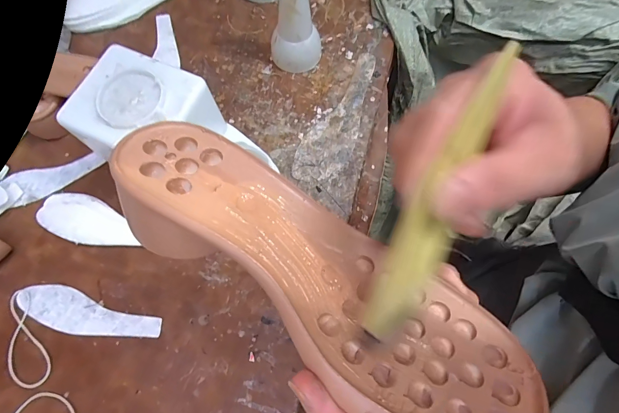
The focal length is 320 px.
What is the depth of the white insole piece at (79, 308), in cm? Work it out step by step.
Edges: (16, 292), (156, 338)
Real span ≈ 16.3 cm
Span in pixels = √((156 - 16)² + (338 - 292)²) = 147 px
Distance from the camera = focal length × real span / span in pixels = 320 × 16.3 / 147 = 35.5 cm
